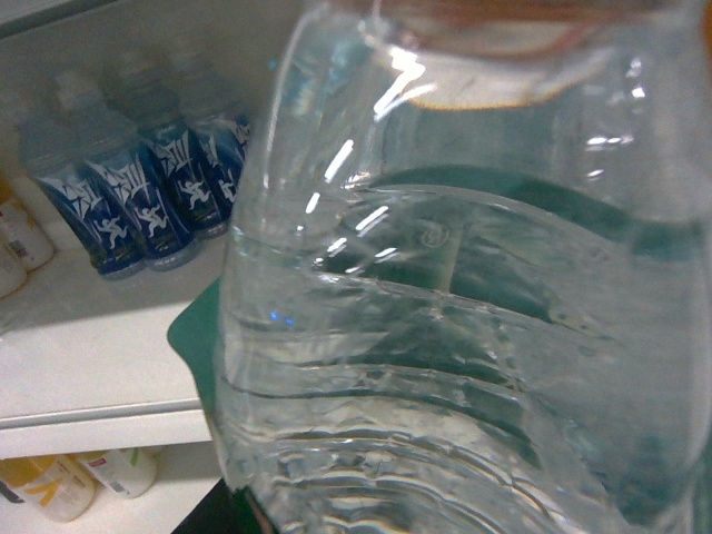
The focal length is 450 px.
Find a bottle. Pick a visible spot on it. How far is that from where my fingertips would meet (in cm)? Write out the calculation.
Where the fingertips would meet: at (403, 379), depth ≈ 10.1 cm
Bottle: at (119, 164), depth ≈ 46.5 cm
Ahead = object depth − fingertip depth = 46.5 − 10.1 = 36.4 cm
Right of the fingertips ≈ -26.7 cm
Down from the fingertips ≈ -14.5 cm
Straight-line distance = √(ahead² + right² + down²) = √(36.4² + (-26.7)² + (-14.5)²) = 47.4 cm
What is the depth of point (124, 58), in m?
0.49
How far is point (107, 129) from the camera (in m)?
0.46
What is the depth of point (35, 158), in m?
0.47
